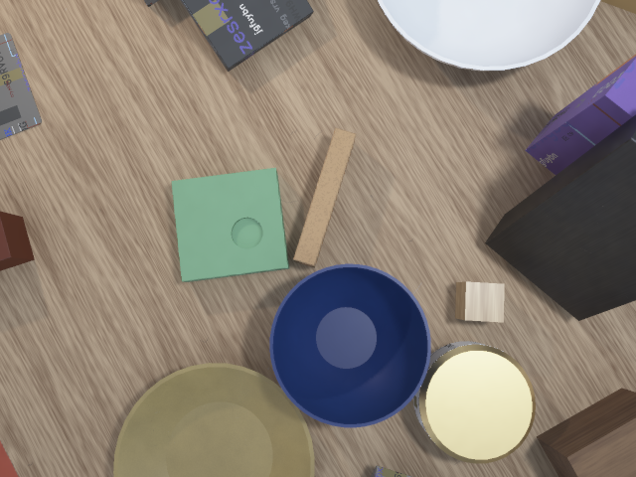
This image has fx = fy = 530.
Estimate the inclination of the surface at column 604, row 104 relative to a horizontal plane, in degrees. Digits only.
90
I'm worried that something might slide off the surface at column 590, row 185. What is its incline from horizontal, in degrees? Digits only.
67
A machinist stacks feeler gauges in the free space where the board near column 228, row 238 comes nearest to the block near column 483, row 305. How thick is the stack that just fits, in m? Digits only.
0.135
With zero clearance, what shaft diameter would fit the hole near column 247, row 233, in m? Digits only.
0.025
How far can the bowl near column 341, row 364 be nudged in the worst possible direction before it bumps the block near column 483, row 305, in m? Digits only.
0.037
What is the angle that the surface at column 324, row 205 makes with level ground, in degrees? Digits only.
0
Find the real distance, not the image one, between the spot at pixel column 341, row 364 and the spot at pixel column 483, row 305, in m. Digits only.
0.118
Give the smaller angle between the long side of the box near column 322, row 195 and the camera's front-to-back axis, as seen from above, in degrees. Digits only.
19
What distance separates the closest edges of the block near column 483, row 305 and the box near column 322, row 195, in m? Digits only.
0.112
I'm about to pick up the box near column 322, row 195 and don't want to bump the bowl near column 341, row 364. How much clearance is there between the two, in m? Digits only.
0.012
